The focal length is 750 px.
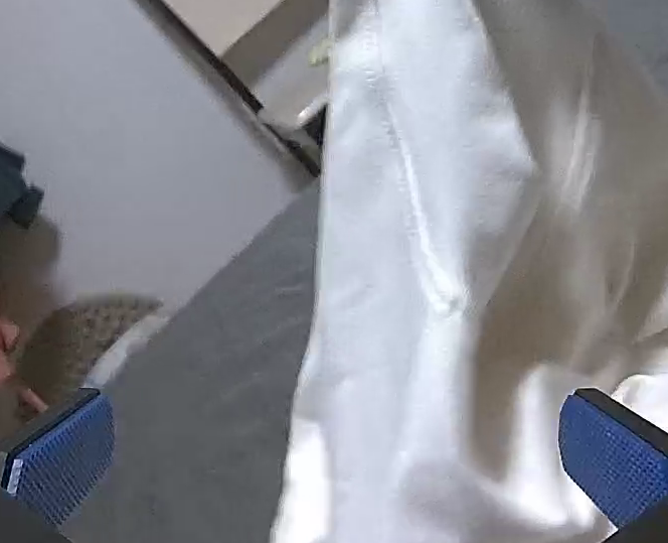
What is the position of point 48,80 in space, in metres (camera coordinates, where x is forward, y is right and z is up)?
(1.666, -0.672, 0.443)

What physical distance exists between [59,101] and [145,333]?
583mm

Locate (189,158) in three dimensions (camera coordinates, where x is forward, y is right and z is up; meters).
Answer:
(1.808, -0.349, 0.270)

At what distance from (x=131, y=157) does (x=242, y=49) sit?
370mm

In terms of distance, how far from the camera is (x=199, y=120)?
5.889ft

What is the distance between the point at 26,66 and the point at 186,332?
1187 millimetres

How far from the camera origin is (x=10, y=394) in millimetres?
1687

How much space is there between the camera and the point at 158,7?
1706mm

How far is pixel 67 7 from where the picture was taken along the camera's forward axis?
164.6 centimetres

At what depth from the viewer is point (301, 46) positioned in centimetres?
177.0

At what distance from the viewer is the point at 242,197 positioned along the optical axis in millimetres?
1862

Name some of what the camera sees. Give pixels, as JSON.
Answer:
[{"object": "white garment", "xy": [466, 162]}]

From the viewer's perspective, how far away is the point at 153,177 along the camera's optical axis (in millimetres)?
1791

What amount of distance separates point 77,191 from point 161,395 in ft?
3.90

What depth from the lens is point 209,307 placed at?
755 mm
